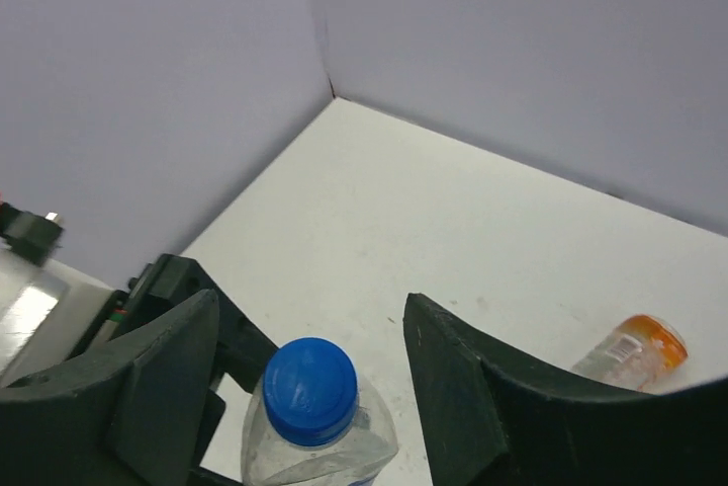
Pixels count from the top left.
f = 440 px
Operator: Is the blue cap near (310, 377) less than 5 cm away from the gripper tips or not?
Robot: Yes
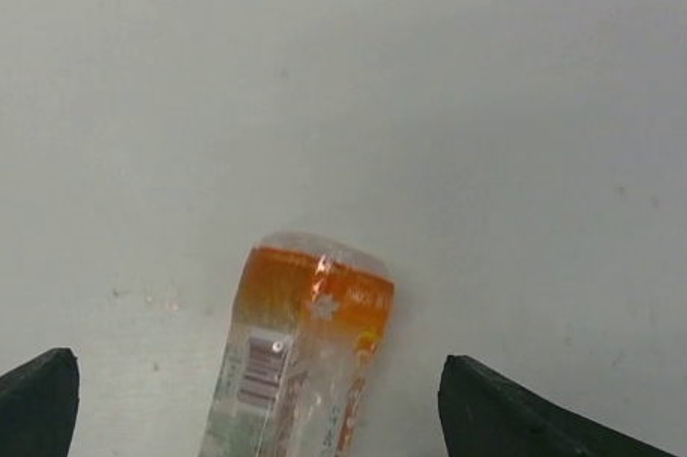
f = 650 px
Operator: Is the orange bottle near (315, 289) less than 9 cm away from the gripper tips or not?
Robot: No
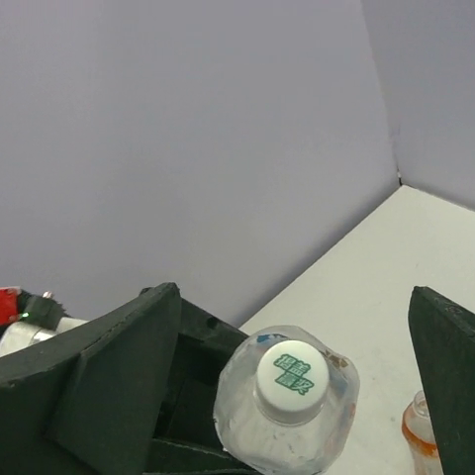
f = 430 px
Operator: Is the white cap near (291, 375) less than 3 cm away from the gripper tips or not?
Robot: No
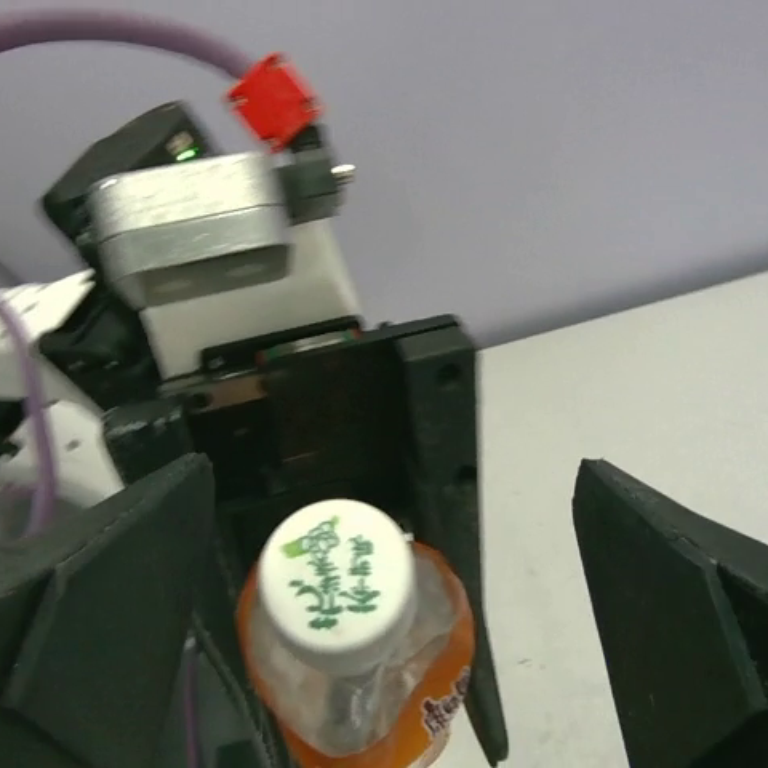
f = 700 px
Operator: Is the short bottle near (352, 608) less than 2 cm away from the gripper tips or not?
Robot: No
